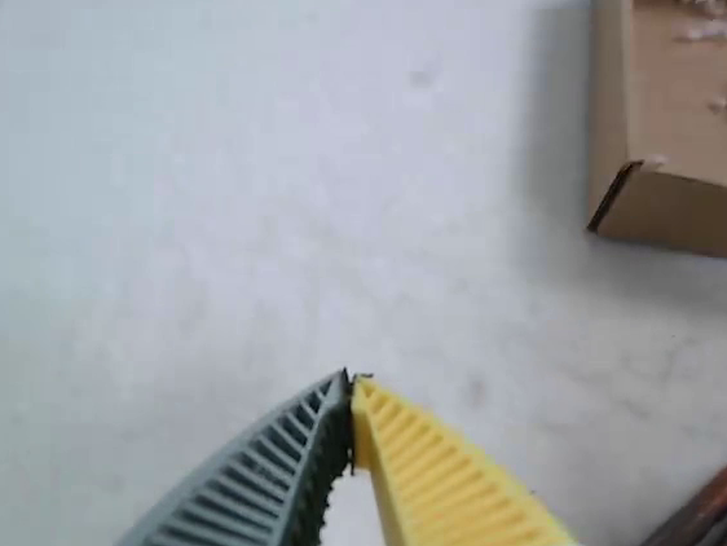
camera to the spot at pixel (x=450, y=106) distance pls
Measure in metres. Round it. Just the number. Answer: 0.27
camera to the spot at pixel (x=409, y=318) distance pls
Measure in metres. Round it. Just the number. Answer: 0.22
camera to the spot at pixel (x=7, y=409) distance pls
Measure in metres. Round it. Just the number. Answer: 0.21
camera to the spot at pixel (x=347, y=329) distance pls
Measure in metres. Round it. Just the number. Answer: 0.22
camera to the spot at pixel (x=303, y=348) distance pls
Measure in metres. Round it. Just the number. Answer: 0.22
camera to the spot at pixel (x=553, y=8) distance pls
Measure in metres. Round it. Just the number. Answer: 0.30
